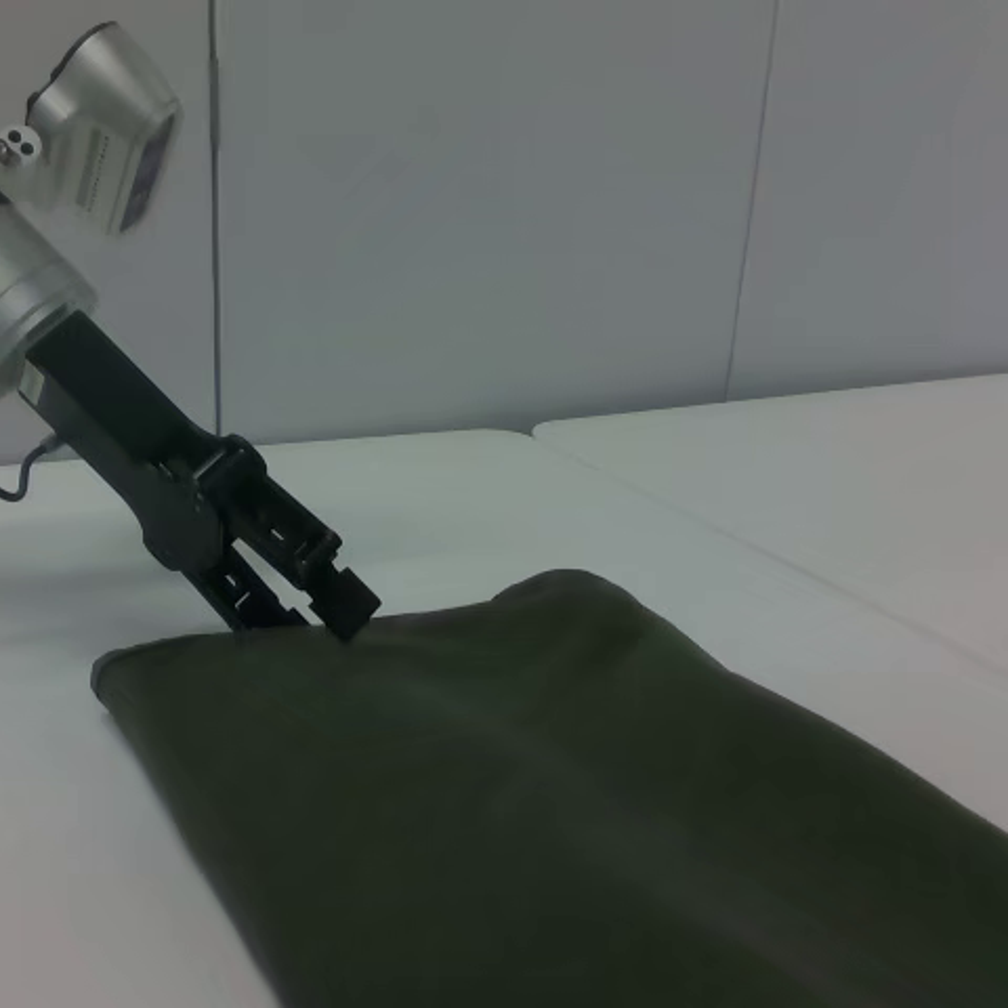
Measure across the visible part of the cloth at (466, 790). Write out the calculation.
Actual size: about 25.3 cm
Edge pixels: (158, 790), (935, 790)
Apparent size = 935 - 158 = 777 px
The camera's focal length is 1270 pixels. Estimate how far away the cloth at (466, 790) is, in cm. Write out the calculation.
Distance from the camera = focal length * actual size / apparent size = 1270 * 25.3 / 777 = 41.4 cm
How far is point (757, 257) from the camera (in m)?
0.921
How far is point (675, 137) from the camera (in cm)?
86.2
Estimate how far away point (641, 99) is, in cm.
84.4
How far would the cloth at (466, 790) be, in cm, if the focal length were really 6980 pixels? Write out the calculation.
Distance from the camera = focal length * actual size / apparent size = 6980 * 25.3 / 777 = 227.3 cm
